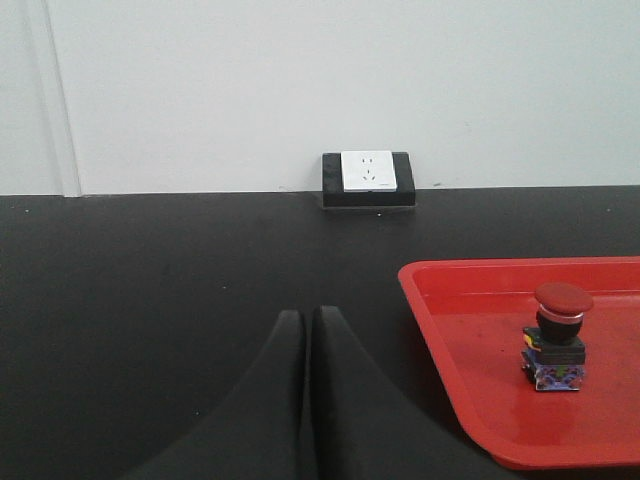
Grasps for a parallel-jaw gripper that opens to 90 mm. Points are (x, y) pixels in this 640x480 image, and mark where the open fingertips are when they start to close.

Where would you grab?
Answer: [[503, 326], [605, 323]]

